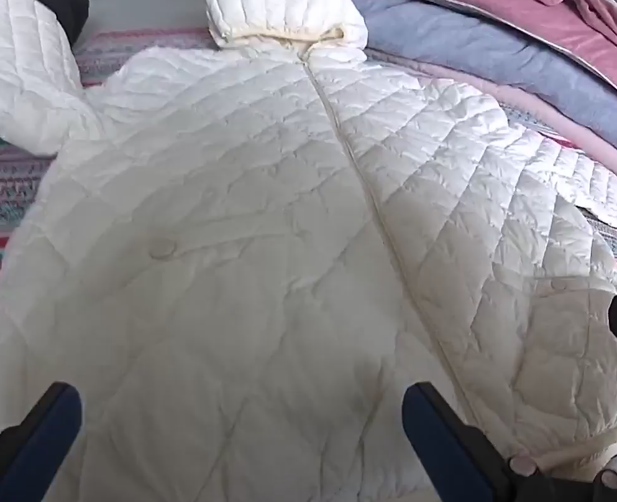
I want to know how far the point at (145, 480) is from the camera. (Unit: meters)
0.107 m
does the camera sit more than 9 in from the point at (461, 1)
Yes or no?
Yes
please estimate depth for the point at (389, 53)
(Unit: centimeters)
58.0 cm
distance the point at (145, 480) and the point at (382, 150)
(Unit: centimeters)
29.4 cm
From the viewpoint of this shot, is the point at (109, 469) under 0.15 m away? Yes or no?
Yes
